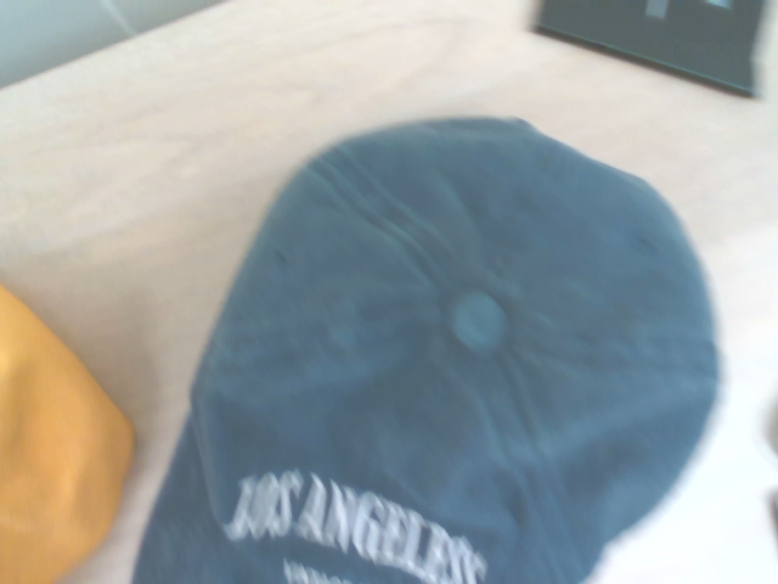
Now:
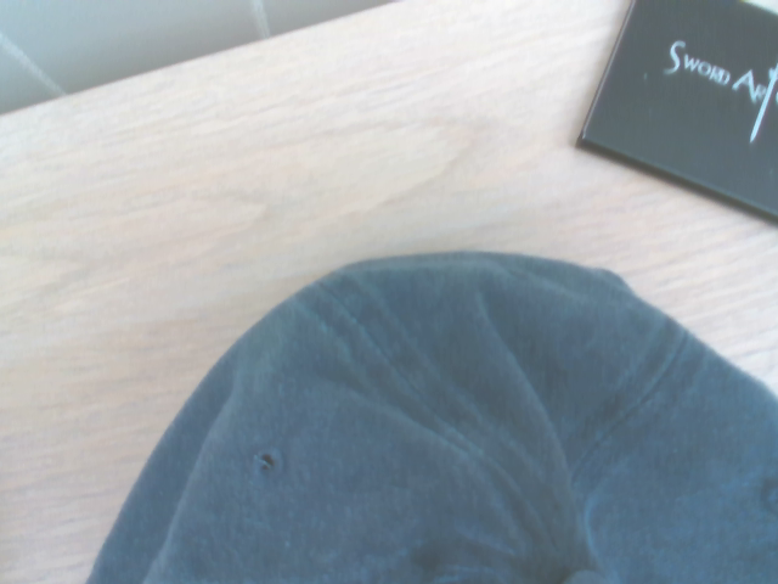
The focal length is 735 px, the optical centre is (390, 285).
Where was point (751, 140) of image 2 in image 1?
[653, 15]
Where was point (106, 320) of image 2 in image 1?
[213, 180]
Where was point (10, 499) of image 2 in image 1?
[162, 304]
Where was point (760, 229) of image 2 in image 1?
[666, 80]
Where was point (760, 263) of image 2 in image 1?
[667, 105]
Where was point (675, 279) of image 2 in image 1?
[607, 121]
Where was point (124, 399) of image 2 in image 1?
[231, 233]
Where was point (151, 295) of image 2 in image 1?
[242, 161]
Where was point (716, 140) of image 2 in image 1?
[630, 18]
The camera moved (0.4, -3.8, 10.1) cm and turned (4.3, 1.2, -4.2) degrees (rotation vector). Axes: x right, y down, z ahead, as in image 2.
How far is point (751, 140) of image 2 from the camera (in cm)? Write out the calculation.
Match in image 1: (653, 15)
Lens distortion: small
Without the rotation = (653, 15) rotated by (-4.3, -1.2, 4.2) degrees = (646, 96)
Disparity in x = 646 − 751 = -105 px
Pixels from centre = 646 − 390 = 256 px
Depth = (focal length × move right − pixels from centre × move ahead) / disparity = (735 × 0.4 − 256 × 10.1) / (-105) = (294 − 2585.6) / (-105) = -2291.6 / (-105) = 21.8 cm
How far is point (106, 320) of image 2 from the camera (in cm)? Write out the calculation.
Match in image 1: (213, 180)
Lens distortion: small
Without the rotation = (213, 180) rotated by (-4.3, -1.2, 4.2) degrees = (204, 222)
Disparity in x = 204 − 106 = 98 px
Pixels from centre = 204 − 390 = -186 px
Depth = (focal length × move right − pixels from centre × move ahead) / disparity = (735 × 0.4 − (-186) × 10.1) / 98 = (294 − (-1878.6)) / 98 = 2172.6 / 98 = 22.2 cm
